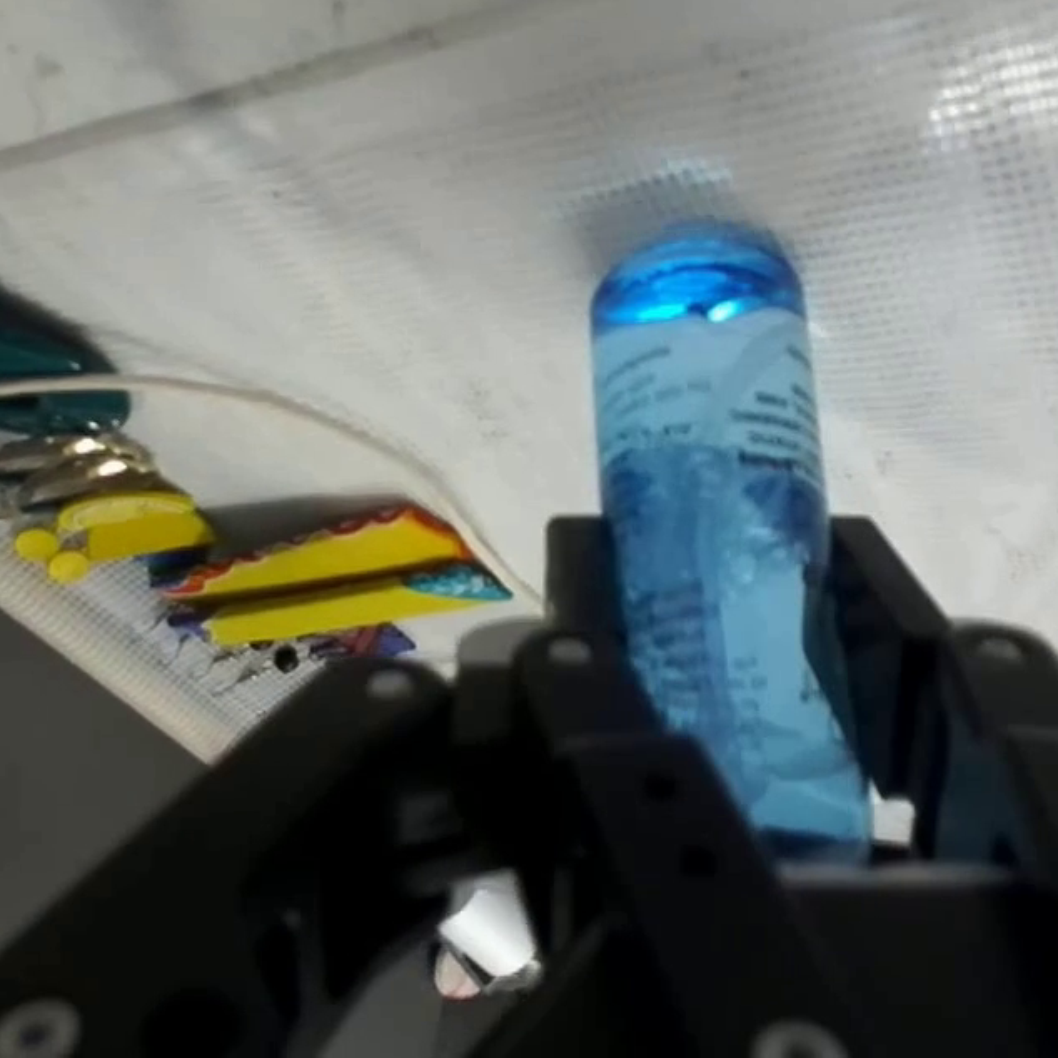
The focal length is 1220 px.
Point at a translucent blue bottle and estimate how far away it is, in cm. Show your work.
Pixel: (705, 389)
Endpoints: (613, 561), (829, 531)
Span in the image = √((829 - 613)² + (561 - 531)²) = 218 px
Real span ≈ 2.7 cm
Depth = focal length · real span / span in the image = 1220 · 2.7 / 218 = 15.1 cm
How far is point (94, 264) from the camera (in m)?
0.218
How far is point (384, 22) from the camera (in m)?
0.152
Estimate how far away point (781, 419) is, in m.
0.150
